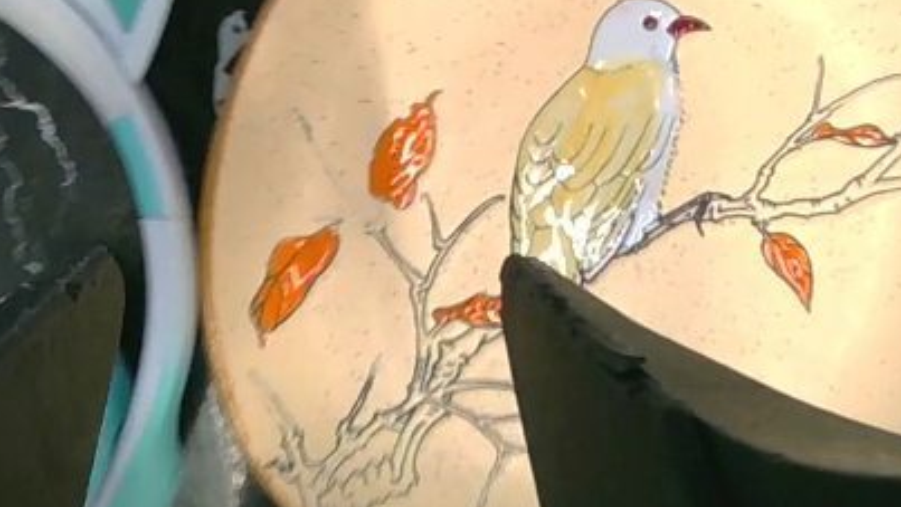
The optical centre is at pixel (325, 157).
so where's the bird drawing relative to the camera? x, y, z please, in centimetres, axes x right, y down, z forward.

[6.6, -0.2, 21.0]

